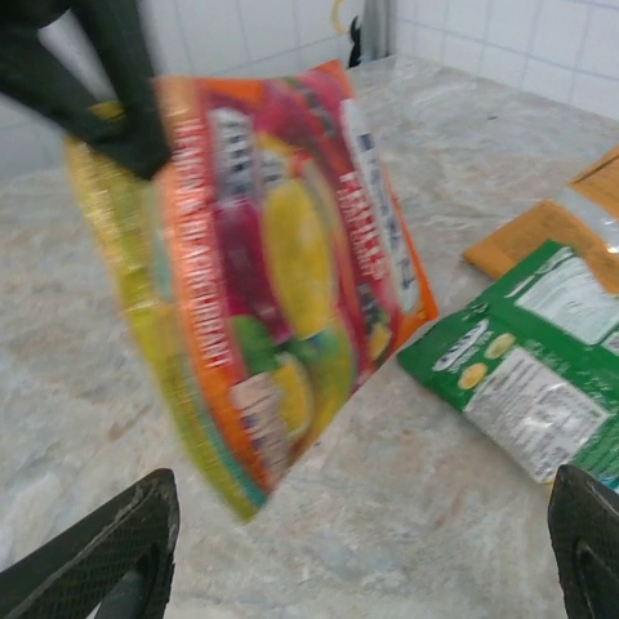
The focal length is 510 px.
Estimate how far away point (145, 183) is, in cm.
14.1
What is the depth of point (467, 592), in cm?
22.8
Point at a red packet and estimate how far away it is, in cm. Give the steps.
Location: (272, 270)
Endpoints: (187, 77), (328, 424)
Size in pixels = √((328 − 187)² + (424 − 77)²) = 375 px
Actual size ≈ 12.2 cm
Depth = focal length × actual size ÷ size in pixels = 510 × 12.2 ÷ 375 = 16.6 cm
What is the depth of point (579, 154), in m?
0.53
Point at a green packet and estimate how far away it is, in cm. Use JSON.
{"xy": [582, 374], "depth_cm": 26.3}
